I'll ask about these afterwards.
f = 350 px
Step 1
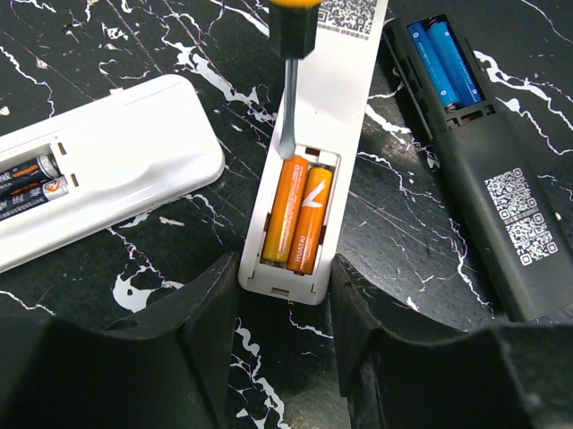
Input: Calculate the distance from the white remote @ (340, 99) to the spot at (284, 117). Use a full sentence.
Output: The spot at (284, 117) lies at a distance from the white remote @ (340, 99) of about 0.03 m.
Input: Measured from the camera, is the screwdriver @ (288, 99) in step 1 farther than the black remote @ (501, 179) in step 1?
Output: No
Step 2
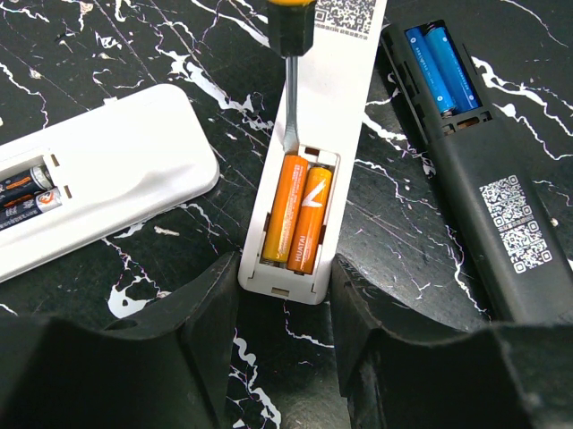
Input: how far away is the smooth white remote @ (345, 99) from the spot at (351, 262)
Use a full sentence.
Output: The segment joining the spot at (351, 262) and the smooth white remote @ (345, 99) has a length of 0.07 m.
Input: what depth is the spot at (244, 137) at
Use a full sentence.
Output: The spot at (244, 137) lies at roughly 0.16 m from the camera.
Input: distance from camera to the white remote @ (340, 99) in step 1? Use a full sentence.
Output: The white remote @ (340, 99) in step 1 has a depth from the camera of 0.14 m.
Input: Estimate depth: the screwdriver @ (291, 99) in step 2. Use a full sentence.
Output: In camera coordinates, the screwdriver @ (291, 99) in step 2 has a depth of 0.12 m.
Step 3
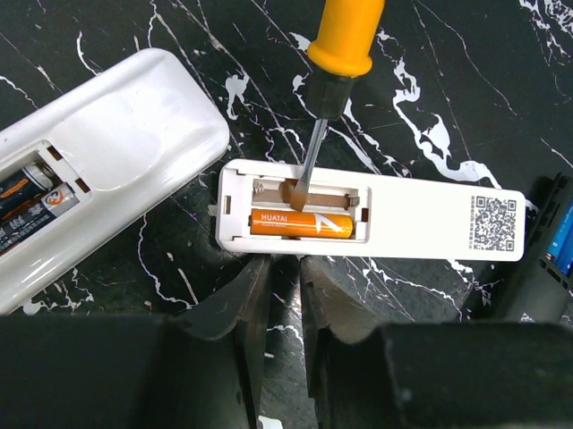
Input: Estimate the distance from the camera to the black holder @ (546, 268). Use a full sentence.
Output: The camera is separated from the black holder @ (546, 268) by 0.19 m.
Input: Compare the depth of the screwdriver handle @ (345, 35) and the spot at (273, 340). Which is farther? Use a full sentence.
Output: From the camera's viewpoint, the farther of the screwdriver handle @ (345, 35) and the spot at (273, 340) is the spot at (273, 340).
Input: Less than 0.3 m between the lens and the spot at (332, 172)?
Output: Yes
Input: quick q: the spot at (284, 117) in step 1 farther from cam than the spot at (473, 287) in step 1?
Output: No
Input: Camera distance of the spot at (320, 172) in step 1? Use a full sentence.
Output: From the lens, the spot at (320, 172) in step 1 is about 0.14 m away.
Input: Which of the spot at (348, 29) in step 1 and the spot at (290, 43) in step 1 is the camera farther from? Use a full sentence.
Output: Comparing the spot at (290, 43) in step 1 and the spot at (348, 29) in step 1, the more distant object is the spot at (348, 29) in step 1.
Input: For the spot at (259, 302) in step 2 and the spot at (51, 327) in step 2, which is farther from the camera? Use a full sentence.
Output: As for the spot at (259, 302) in step 2 and the spot at (51, 327) in step 2, the farther away is the spot at (259, 302) in step 2.
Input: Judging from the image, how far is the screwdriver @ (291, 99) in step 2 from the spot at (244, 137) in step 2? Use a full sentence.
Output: In the real scene, the screwdriver @ (291, 99) in step 2 and the spot at (244, 137) in step 2 are separated by 0.04 m, point to point.
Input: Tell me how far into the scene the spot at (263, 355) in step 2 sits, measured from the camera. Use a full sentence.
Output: The spot at (263, 355) in step 2 is at a depth of 0.15 m.
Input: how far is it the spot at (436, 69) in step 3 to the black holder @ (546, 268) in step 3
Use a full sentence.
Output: The vector from the spot at (436, 69) in step 3 to the black holder @ (546, 268) in step 3 has a length of 0.12 m.
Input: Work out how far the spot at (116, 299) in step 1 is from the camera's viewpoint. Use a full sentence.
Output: The range from the camera to the spot at (116, 299) in step 1 is 0.15 m.
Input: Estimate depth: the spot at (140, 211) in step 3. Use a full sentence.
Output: The camera's distance to the spot at (140, 211) in step 3 comes out to 0.13 m.
